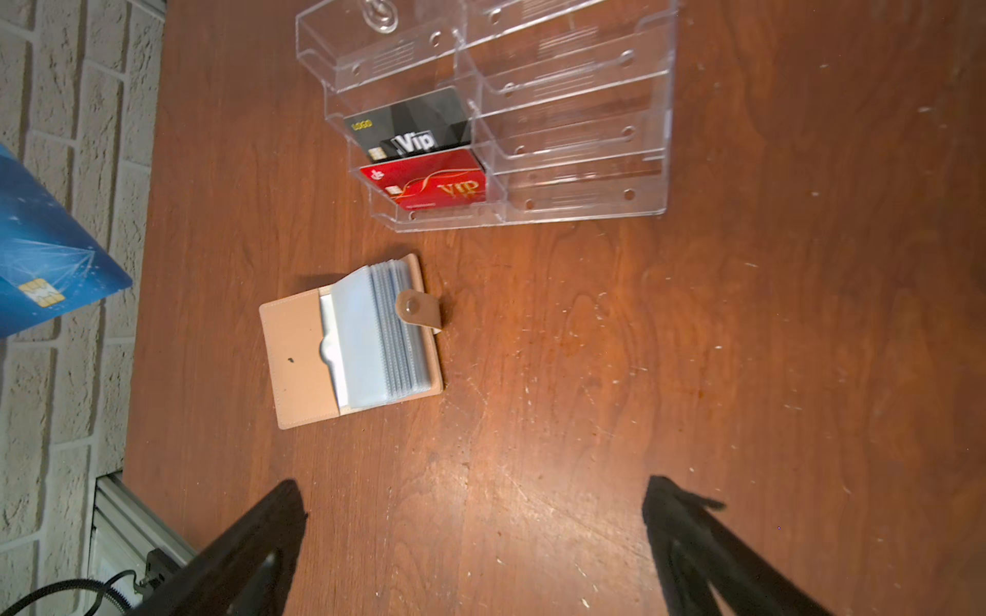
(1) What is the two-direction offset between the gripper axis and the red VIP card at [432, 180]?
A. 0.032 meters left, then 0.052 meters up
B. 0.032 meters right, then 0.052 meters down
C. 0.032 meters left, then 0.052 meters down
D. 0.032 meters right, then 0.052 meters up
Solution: A.
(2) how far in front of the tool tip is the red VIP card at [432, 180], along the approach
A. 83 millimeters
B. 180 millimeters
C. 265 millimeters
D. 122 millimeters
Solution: B.
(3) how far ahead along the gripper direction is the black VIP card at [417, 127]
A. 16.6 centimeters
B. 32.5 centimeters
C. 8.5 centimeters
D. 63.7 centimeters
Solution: A.
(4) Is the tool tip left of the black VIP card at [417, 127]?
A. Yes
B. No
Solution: B.
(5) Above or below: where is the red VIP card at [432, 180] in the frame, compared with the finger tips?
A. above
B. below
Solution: A.
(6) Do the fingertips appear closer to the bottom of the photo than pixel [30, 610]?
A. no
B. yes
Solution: A.
